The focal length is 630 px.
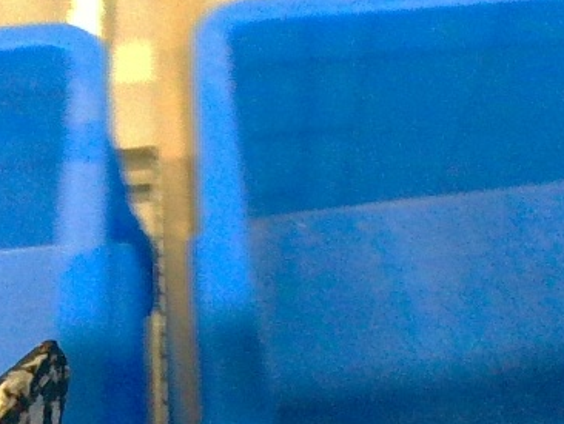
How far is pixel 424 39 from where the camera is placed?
11.53 inches

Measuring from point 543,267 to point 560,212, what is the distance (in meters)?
0.045

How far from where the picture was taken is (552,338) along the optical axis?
0.361 metres

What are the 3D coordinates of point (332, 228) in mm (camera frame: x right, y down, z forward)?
(31, 11, 391)

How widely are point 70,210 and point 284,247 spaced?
0.615ft

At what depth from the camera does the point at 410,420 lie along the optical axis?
0.331 metres

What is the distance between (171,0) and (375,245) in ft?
1.044

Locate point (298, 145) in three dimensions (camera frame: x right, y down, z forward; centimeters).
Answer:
(0.8, -3.6, 34.6)

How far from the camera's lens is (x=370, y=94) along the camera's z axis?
319mm

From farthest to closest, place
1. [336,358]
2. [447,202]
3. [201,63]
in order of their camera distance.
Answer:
[447,202] > [336,358] > [201,63]

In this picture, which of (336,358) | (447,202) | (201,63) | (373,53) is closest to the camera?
(201,63)

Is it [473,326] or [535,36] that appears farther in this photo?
[473,326]

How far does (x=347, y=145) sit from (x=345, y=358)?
4.71 inches

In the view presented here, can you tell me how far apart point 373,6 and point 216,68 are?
80 mm

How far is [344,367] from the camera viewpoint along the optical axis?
1.135ft

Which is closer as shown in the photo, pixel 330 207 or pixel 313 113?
pixel 313 113

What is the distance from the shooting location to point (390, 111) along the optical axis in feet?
1.092

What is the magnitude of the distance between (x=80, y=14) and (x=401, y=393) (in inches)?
15.03

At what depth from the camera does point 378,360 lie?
13.75 inches

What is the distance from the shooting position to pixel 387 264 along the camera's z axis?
381 millimetres

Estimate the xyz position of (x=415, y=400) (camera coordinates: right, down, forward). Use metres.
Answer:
(0.072, 0.103, 0.338)

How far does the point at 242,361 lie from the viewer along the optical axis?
17.2cm

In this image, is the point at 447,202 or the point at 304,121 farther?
the point at 447,202
